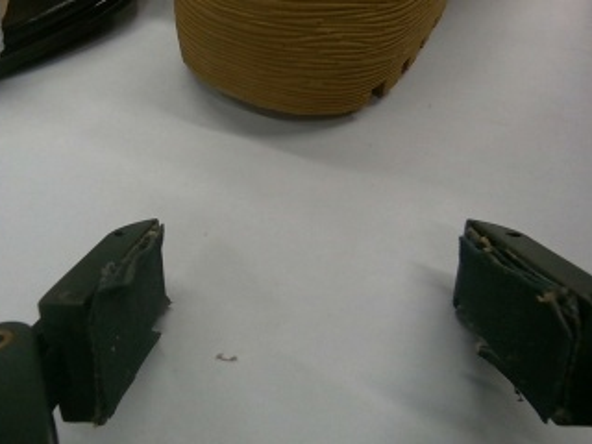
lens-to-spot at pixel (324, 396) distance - 9.2 centimetres
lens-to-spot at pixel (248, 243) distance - 11.4 centimetres
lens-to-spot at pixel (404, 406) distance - 9.2 centimetres
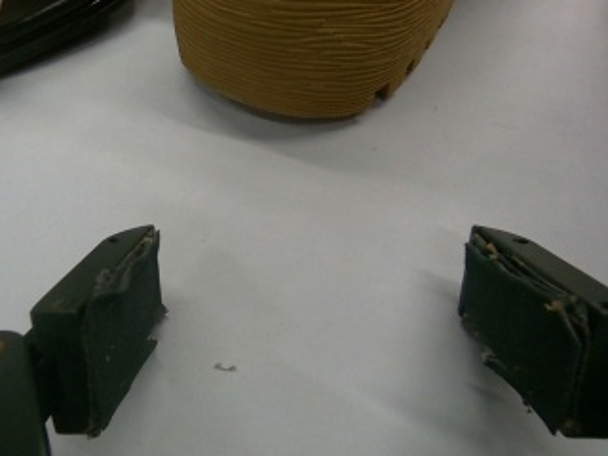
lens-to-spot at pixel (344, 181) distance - 12.9 centimetres
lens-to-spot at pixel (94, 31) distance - 16.8 centimetres
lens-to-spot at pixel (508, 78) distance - 16.1 centimetres
